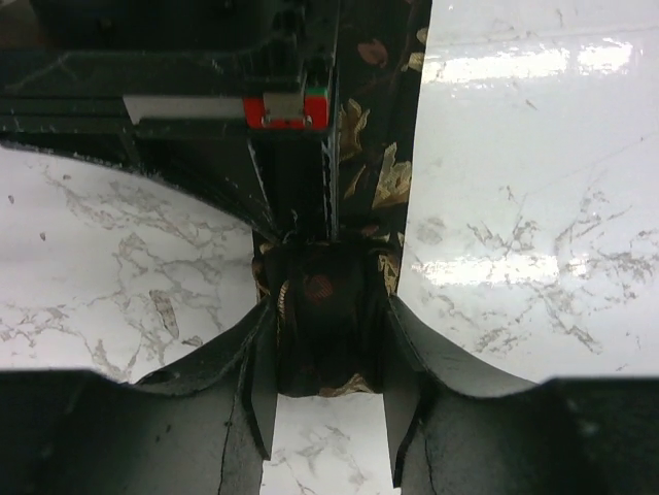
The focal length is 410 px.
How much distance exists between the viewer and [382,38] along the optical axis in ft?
0.537

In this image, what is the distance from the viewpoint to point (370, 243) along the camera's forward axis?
0.168 meters

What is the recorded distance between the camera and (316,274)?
0.507 ft

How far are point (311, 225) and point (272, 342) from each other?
0.060 metres

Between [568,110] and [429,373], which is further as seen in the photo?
[568,110]

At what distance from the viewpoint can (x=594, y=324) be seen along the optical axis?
7.36 inches

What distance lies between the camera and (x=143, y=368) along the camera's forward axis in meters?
0.208

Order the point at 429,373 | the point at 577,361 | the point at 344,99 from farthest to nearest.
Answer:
the point at 577,361 → the point at 344,99 → the point at 429,373

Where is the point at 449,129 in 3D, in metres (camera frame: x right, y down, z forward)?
(0.050, -0.052, 0.176)

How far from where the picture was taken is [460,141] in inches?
6.95

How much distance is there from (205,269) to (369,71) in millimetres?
117

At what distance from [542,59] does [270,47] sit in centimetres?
13.4

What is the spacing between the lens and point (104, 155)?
0.400ft

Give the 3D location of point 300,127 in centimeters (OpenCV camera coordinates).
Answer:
(-0.9, -2.9, 9.8)

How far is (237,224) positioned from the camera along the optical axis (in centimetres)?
19.1

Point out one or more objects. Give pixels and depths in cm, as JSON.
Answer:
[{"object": "roll", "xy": [320, 321], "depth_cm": 14.9}]

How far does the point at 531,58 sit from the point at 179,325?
20.2 centimetres

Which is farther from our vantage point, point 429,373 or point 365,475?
point 365,475
